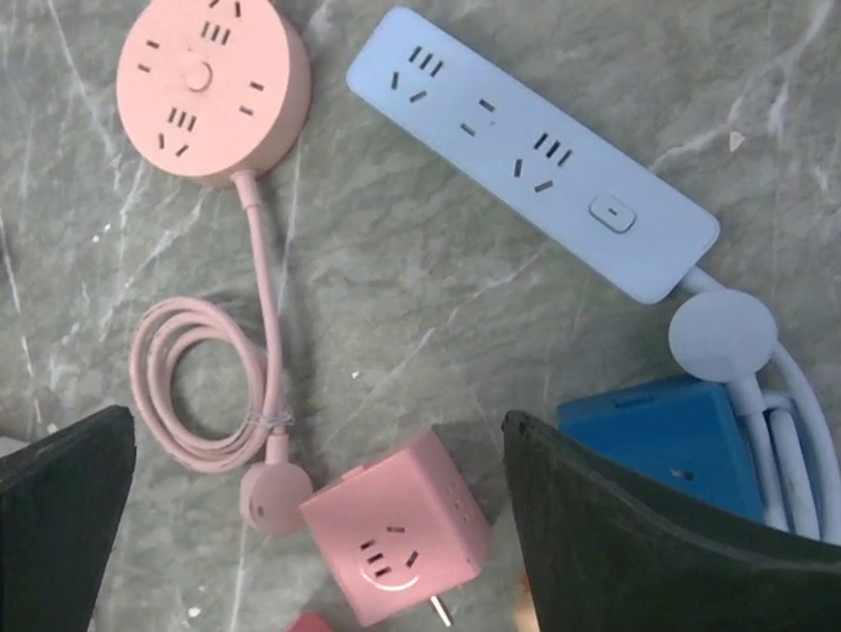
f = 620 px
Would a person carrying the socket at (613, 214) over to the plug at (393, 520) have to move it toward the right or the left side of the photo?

Left.

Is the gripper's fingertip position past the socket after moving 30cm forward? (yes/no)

Yes.

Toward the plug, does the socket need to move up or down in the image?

Down.

